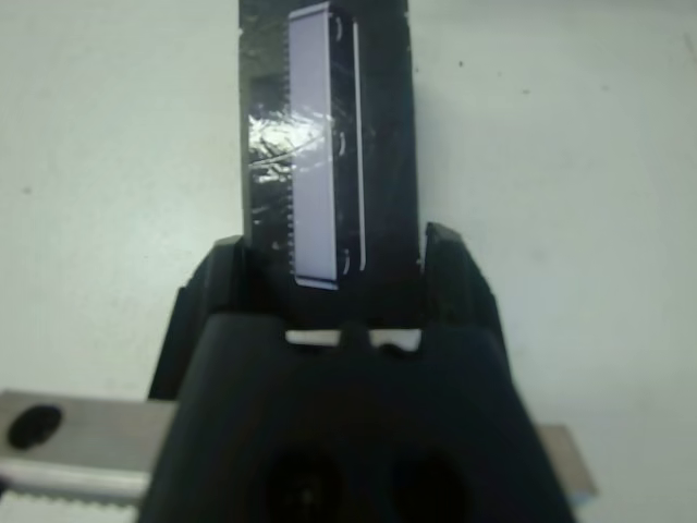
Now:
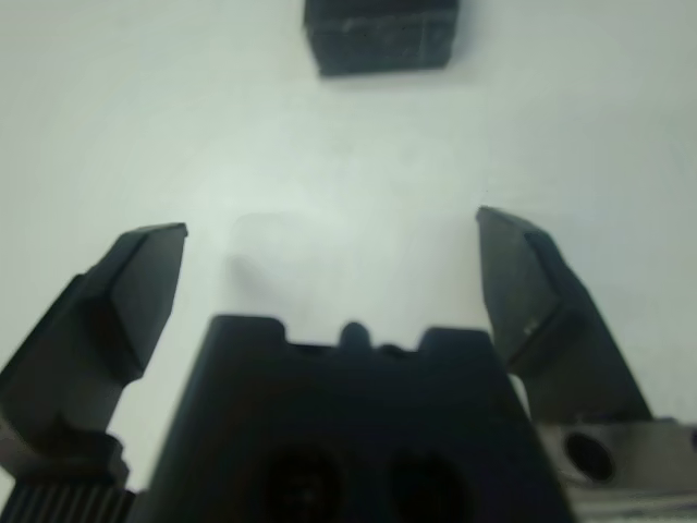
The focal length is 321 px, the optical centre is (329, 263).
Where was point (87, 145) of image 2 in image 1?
out of view
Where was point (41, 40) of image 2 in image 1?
out of view
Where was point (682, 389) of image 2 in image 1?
out of view
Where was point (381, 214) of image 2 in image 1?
out of view
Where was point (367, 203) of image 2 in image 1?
out of view
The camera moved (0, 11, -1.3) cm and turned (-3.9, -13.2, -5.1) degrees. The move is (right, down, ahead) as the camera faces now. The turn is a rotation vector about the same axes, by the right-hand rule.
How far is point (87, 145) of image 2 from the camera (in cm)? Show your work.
Same point in image 1: out of view, so can't triangulate
Depth: about 14.4 cm
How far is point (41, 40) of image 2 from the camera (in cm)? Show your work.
Same point in image 1: out of view, so can't triangulate
Depth: about 16.1 cm
